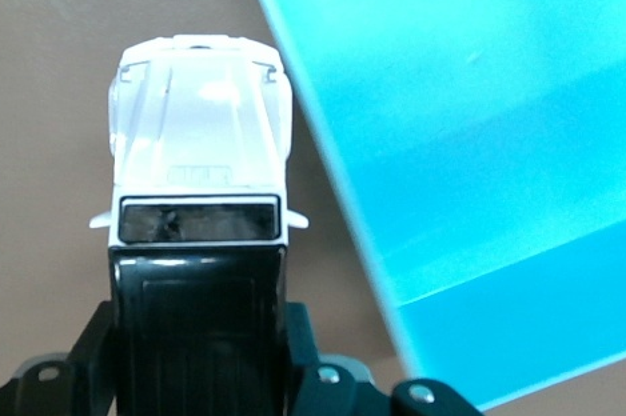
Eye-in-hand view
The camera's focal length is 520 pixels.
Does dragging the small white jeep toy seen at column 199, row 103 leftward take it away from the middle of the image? yes
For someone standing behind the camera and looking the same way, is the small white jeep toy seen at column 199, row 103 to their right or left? left
